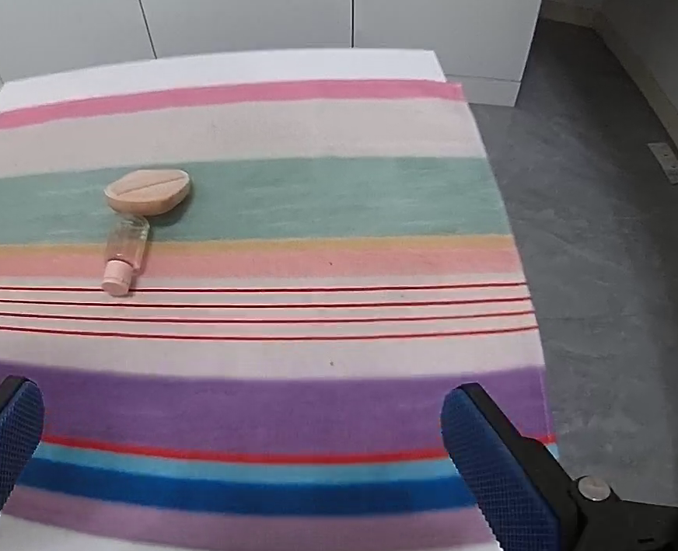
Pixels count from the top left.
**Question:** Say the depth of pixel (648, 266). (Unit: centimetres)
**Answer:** about 91.8 centimetres

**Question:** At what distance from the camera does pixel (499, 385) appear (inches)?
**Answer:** about 11.9 inches

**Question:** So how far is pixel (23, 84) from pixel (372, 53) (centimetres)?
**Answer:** about 43.2 centimetres

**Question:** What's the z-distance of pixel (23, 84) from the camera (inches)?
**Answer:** about 18.4 inches

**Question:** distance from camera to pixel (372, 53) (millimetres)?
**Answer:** about 494 millimetres

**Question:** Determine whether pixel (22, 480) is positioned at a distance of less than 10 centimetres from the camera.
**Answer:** no

